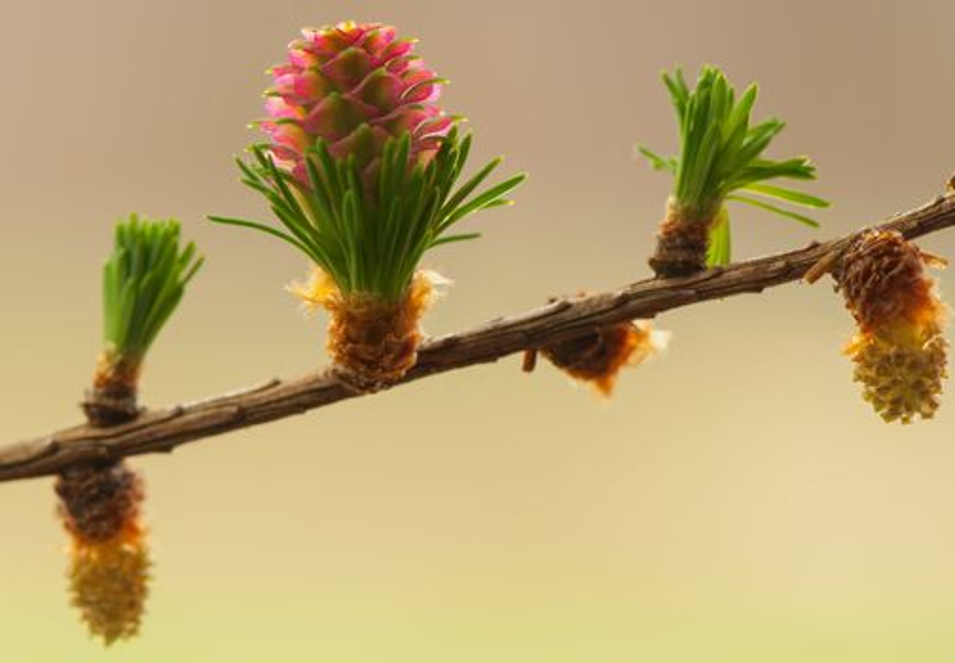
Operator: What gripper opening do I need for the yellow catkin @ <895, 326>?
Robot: 0.7 centimetres.
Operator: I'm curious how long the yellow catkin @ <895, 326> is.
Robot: 1.2 centimetres.
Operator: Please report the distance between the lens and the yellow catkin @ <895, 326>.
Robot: 11.6 centimetres.
